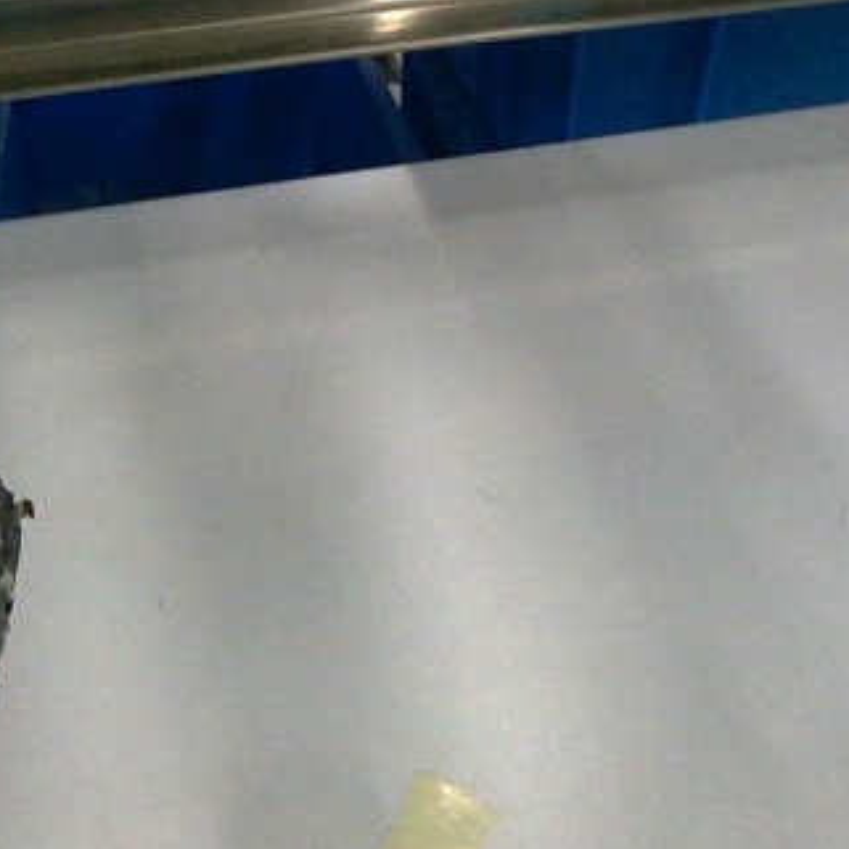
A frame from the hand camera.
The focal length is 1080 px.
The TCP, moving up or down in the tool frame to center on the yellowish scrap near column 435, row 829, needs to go 6.8 inches down.
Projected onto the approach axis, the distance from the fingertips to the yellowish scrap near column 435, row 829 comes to 3.0 inches.
